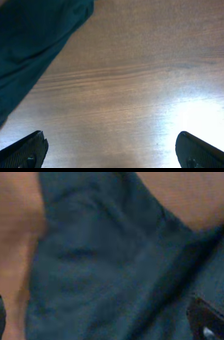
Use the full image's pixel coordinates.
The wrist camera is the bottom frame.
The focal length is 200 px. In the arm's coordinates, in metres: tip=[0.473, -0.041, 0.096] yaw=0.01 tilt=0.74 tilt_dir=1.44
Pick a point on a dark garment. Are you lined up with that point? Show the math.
Dark garment: at (103, 264)
Going straight down, the gripper lands at: (83, 297)
Error right in the image ≈ 0.019 m
Error up in the image ≈ 0.034 m
Image right, in the arm's axes = (cos(yaw), sin(yaw)) = (cos(0.01), sin(0.01)) = (1.000, 0.010)
Image up, in the arm's axes = (-sin(yaw), cos(yaw)) = (-0.010, 1.000)
Move = error right · image right + error up · image up = 0.019 · (1.000, 0.010) + 0.034 · (-0.010, 1.000) = (0.019, 0.034) m
New position = tip + move = (0.473, -0.041) + (0.019, 0.034) = (0.492, -0.007) m
Length of the move = √(0.019² + 0.034²) = 0.039 m
Lined up (within 0.02 m)? 0.039 ≥ 0.02, so no
